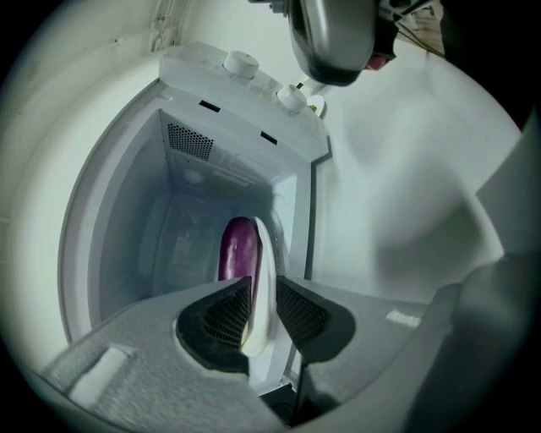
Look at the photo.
What depth does the camera see the purple eggplant @ (238, 246) at?
Options: 0.143 m | 0.303 m

0.143 m

Work out how far the spot at pixel (314, 250) is from the camera's viewpoint.
Options: 0.049 m | 0.112 m | 0.074 m | 0.169 m

0.169 m

How do the spot at pixel (300, 109) and the spot at pixel (268, 185) compare, which is closer to the camera?
Options: the spot at pixel (300, 109) | the spot at pixel (268, 185)

the spot at pixel (300, 109)

Estimate the distance that separates the spot at pixel (268, 185) and the purple eggplant @ (238, 246).
Options: 0.114 m | 0.163 m

0.114 m

Between the spot at pixel (281, 229) and the spot at pixel (300, 109), what's the distance?
Options: 0.231 m | 0.163 m

0.163 m

Between the spot at pixel (320, 116) and the spot at pixel (314, 250), how far is it?
Options: 0.191 m | 0.279 m

0.279 m

closer one? the spot at pixel (370, 142) / the spot at pixel (320, 116)
Options: the spot at pixel (320, 116) | the spot at pixel (370, 142)

the spot at pixel (370, 142)

Measure how far the spot at pixel (376, 154) and the spot at pixel (370, 142) are from each other.
Options: 0.006 m | 0.012 m | 0.003 m | 0.023 m

0.023 m

